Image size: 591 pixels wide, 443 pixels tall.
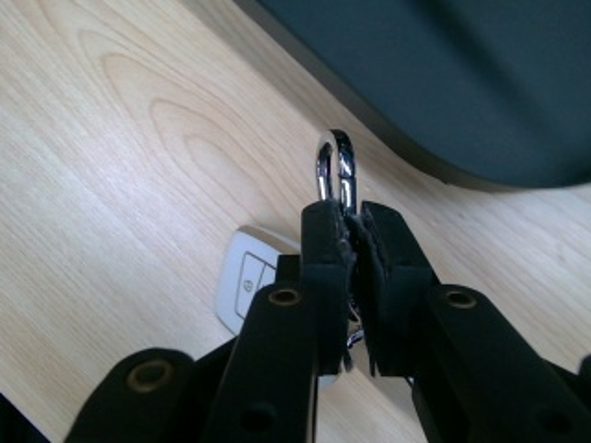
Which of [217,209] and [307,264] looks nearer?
[307,264]

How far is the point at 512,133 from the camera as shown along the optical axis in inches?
6.50

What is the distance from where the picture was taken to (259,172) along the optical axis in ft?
0.572

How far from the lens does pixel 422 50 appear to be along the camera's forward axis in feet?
0.550

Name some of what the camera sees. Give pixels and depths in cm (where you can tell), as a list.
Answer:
- white car key fob (248, 283)
- black oval tray (516, 111): 16.5 cm

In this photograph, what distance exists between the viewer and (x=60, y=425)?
181mm

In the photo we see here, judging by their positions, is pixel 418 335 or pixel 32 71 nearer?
pixel 418 335

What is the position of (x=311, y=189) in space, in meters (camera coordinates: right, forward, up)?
(0.007, 0.173, 0.014)

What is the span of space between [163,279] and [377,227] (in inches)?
4.60

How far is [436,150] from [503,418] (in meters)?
0.137

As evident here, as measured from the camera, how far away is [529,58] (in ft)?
0.538

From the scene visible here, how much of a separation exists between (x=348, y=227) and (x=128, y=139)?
0.389ft

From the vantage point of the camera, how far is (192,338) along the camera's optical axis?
17.7 cm

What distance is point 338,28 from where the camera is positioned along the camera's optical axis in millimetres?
170

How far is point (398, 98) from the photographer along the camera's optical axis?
0.169m

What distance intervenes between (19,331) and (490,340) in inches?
7.75

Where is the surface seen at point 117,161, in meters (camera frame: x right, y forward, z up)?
(-0.077, 0.179, 0.026)
